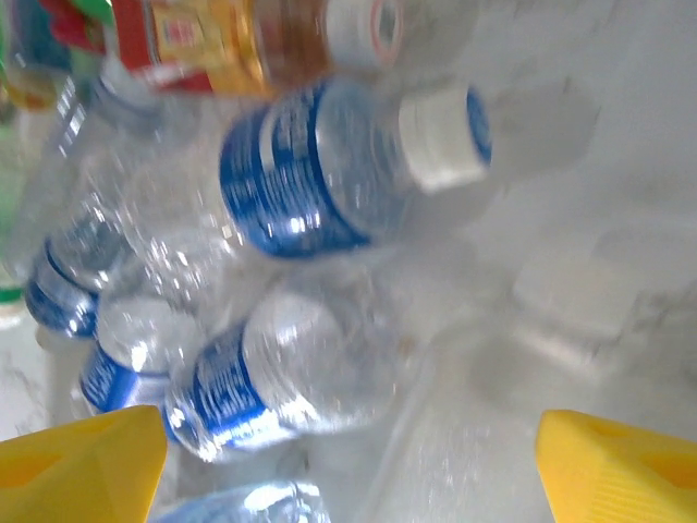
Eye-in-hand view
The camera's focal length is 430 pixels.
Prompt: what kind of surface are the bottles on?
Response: they're on a pale greyish-white surface that looks a bit smudged.

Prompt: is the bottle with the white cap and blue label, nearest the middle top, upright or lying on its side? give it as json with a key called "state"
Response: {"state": "lying on its side"}

Prompt: Estimate the depth separation of point (186, 412) relative to the blue-labelled bottle at (261, 382). Measure in centimeters. A rough figure will do. Digits only.
Response: 3

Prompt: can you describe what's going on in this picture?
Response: a bunch of plastic bottles, mostly clear ones with blue labels, are piled up on the left side of a pale surface. there's also an amber-brown bottle with a white cap near the top. two yellow gripper fingers poke in at the lower left and right, and the right side is mostly empty.

